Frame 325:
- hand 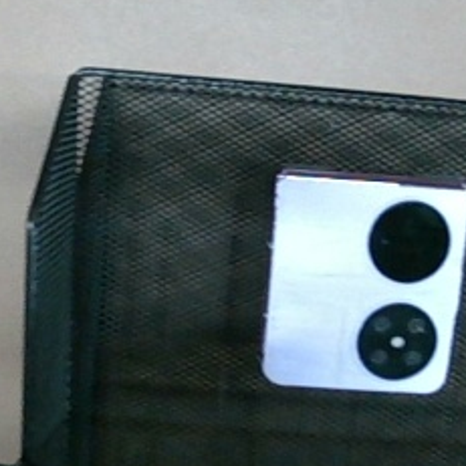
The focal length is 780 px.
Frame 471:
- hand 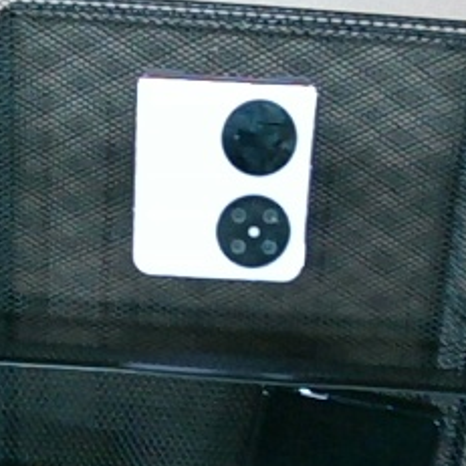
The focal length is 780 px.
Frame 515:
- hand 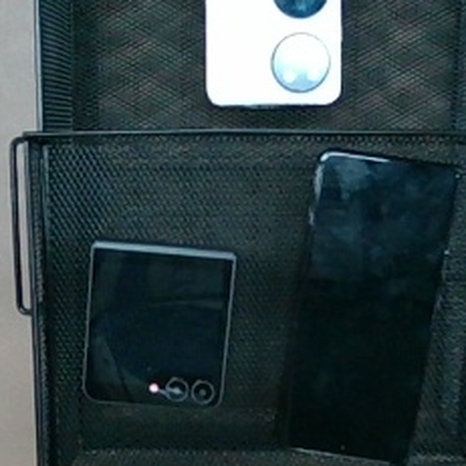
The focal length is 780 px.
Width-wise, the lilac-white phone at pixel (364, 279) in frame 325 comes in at 0.075 m.
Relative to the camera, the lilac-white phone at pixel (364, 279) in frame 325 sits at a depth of 0.301 m.
